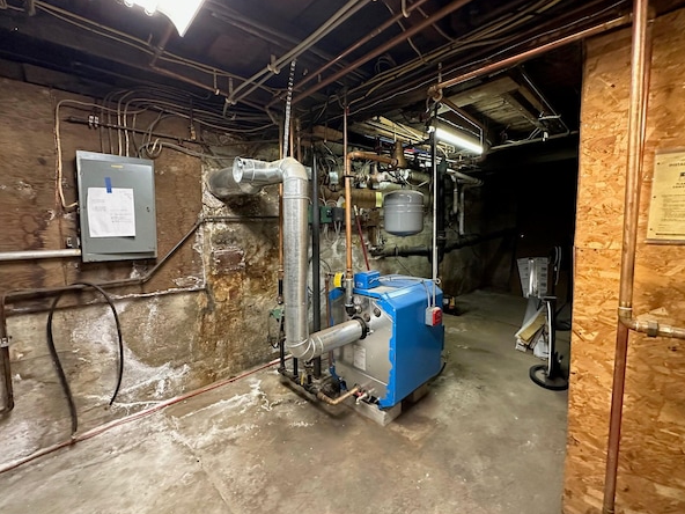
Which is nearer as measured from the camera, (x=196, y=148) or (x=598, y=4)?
(x=598, y=4)

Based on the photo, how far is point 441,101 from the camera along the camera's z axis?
1790 millimetres

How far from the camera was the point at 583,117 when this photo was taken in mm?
1267

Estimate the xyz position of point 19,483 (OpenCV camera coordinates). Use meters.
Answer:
(-1.84, 1.28, 1.71)

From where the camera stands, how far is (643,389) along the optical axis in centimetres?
120

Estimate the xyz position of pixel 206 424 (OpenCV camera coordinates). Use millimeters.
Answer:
(-988, 1213, 2178)

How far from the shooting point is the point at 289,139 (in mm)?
2544

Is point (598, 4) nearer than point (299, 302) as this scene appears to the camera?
Yes

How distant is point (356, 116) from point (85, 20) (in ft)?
5.93

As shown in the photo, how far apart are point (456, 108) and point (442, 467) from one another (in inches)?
90.2

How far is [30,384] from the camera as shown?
189 cm

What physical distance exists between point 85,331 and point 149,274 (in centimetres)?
53

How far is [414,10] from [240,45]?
3.32 ft

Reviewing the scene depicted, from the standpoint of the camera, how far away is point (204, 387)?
263cm

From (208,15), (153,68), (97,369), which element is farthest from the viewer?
(97,369)

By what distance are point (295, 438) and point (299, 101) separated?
2469 mm

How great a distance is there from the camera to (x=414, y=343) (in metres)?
2.22

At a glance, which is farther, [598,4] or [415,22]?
[415,22]

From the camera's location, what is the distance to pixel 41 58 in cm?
178

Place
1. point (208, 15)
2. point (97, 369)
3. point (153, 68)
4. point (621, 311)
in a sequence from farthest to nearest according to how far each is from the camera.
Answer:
point (97, 369), point (153, 68), point (208, 15), point (621, 311)

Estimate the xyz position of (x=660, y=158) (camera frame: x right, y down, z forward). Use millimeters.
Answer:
(1201, -375, 1103)

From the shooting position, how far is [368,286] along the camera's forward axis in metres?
2.30

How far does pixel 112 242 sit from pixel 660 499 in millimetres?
3140
